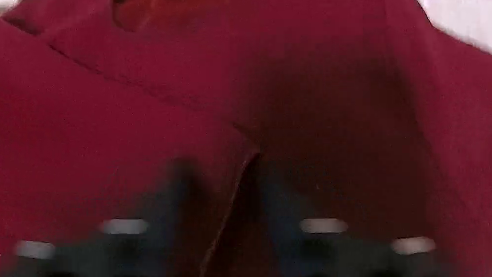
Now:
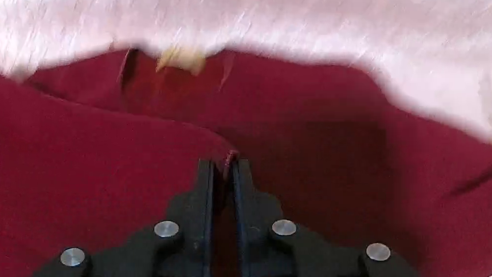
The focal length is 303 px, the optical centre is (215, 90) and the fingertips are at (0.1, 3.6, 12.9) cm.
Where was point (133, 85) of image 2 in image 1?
[125, 7]
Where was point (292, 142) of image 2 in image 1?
[314, 70]
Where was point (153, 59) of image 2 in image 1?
out of view
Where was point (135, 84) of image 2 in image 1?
[128, 5]
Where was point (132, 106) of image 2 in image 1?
[123, 30]
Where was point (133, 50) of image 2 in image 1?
out of view
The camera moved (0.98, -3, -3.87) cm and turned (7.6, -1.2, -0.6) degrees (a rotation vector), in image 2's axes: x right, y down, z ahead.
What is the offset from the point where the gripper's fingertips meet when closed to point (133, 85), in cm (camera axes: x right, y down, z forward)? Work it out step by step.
In image 1: (125, 7)
Lens distortion: too large to triangulate
Depth ≈ 25.3 cm
Right of the camera ≈ -7.1 cm
Down from the camera ≈ -0.4 cm
Offset = (right, down, depth) - fingertips = (-7.1, -0.4, 25.3) - (0.1, 3.6, 12.9) = (-7.2, -4.0, 12.4) cm
Between the fingers? no
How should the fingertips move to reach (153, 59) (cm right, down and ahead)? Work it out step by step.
In image 1: out of view, so can't triangulate
Depth ≈ 28.5 cm
Right of the camera ≈ -6.0 cm
Down from the camera ≈ -3.0 cm
Offset = (right, down, depth) - fingertips = (-6.0, -3.0, 28.5) - (0.1, 3.6, 12.9) = (-6.1, -6.6, 15.6) cm
Between the fingers? no
